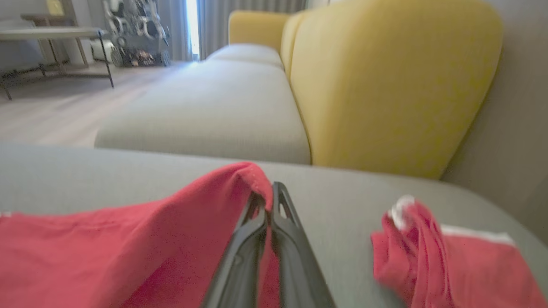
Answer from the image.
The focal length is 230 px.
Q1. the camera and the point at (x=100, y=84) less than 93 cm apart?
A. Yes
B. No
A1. B.

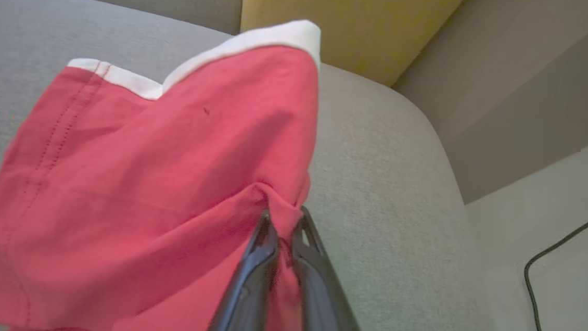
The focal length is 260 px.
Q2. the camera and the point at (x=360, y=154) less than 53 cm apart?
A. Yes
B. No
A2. A.

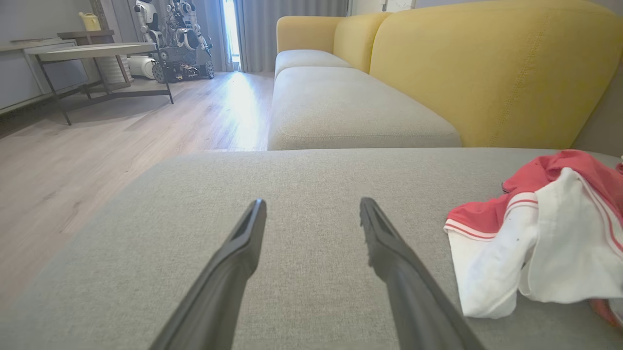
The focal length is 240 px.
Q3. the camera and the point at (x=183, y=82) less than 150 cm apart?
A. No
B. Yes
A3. A.

